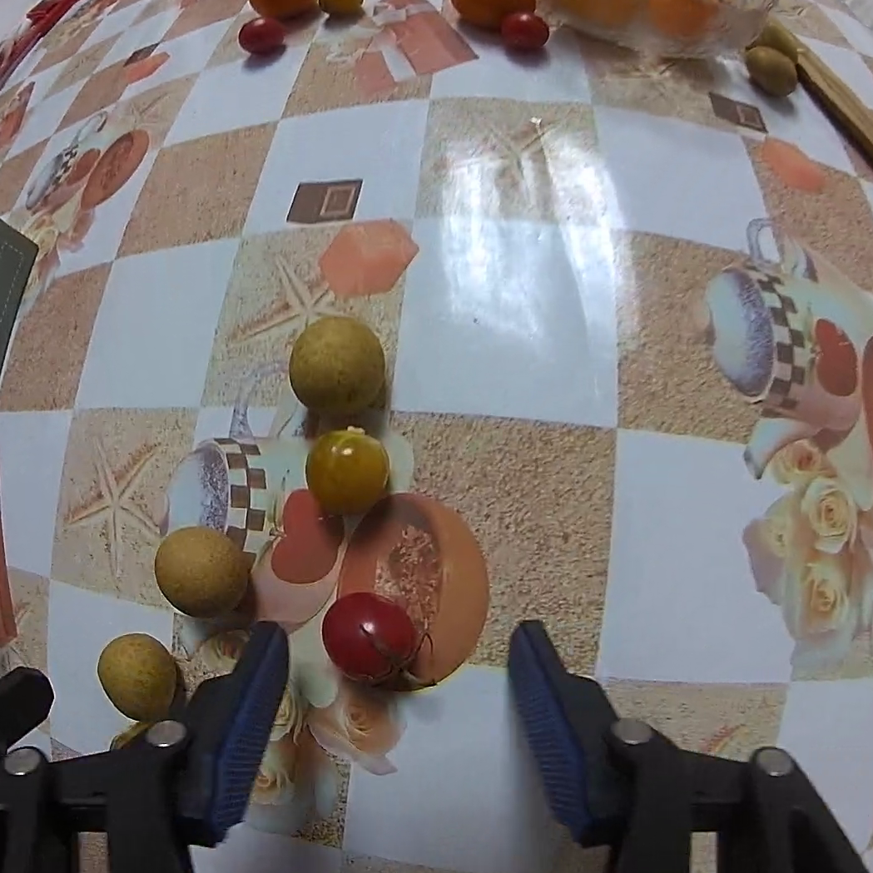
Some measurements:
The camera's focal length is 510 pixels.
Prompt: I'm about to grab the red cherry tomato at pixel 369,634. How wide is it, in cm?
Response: 2.4

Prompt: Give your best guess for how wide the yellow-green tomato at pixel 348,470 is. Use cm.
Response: 2.1

